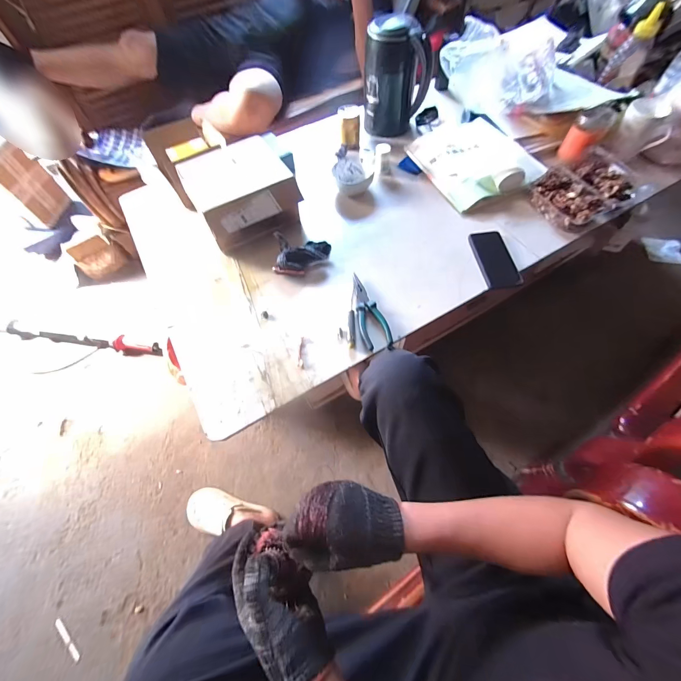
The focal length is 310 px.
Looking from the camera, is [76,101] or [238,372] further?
[76,101]

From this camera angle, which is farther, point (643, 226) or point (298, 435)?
point (643, 226)

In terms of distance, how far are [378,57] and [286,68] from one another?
0.661 meters

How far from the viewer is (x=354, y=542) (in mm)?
323

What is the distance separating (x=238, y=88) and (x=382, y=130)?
524mm

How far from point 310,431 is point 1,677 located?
3.096 ft

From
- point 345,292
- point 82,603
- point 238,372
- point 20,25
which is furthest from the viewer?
point 20,25

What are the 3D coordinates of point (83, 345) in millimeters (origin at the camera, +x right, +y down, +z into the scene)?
(-956, 18, 1150)

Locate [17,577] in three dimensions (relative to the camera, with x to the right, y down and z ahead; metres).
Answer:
(-0.878, 0.645, 0.840)

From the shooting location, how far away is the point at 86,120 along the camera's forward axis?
1.236 meters

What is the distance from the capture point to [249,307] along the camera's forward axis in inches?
26.43

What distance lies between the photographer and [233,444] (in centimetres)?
98.2

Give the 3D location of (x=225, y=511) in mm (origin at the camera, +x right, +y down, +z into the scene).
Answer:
(-303, 450, 812)

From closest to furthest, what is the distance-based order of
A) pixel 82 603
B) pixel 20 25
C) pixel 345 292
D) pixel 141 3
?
pixel 345 292, pixel 82 603, pixel 20 25, pixel 141 3

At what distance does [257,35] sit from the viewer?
112.6cm

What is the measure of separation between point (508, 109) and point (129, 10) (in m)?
1.390

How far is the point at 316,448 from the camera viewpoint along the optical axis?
0.965m

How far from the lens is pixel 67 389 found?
109.2 centimetres

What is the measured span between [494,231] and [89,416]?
4.461ft

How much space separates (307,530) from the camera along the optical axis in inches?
12.57

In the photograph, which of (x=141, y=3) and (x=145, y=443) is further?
(x=141, y=3)

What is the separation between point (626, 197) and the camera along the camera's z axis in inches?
29.20

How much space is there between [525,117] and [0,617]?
1909 millimetres
